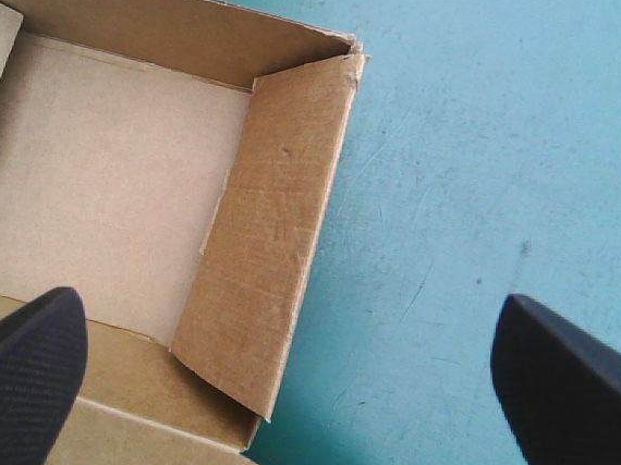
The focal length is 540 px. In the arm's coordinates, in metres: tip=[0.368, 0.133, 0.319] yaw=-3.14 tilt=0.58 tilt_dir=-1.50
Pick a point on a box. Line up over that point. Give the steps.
Box: at (151, 174)
Going straight down, the gripper lands at: (297, 316)
Error right in the image ≈ -0.098 m
Error up in the image ≈ 0.086 m
Image right, in the arm's axes = (cos(yaw), sin(yaw)) = (cos(-3.14), sin(-3.14)) = (-1.000, -0.002)
Image up, in the arm's axes = (-sin(yaw), cos(yaw)) = (0.002, -1.000)
Move = error right · image right + error up · image up = -0.098 · (-1.000, -0.002) + 0.086 · (0.002, -1.000) = (0.098, -0.086) m
Target = tip + move = (0.368, 0.133) + (0.098, -0.086) = (0.466, 0.047) m
Length of the move = √(0.098² + (-0.086)²) = 0.130 m
Already lined up (within 0.02 m)? 0.130 ≥ 0.02, so no
